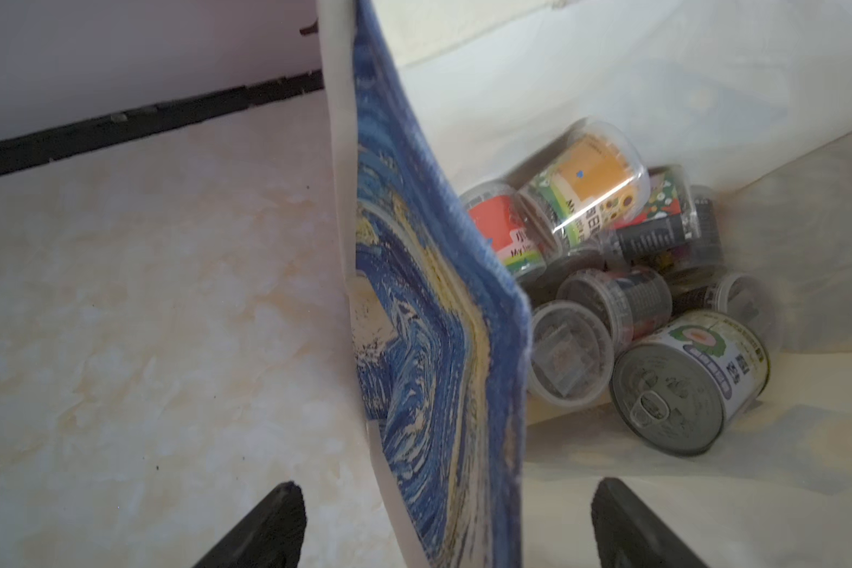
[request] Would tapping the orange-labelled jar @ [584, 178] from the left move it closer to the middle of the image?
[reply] no
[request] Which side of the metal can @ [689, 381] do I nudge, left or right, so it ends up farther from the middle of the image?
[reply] left
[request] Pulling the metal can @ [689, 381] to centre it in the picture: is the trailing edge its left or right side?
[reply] right
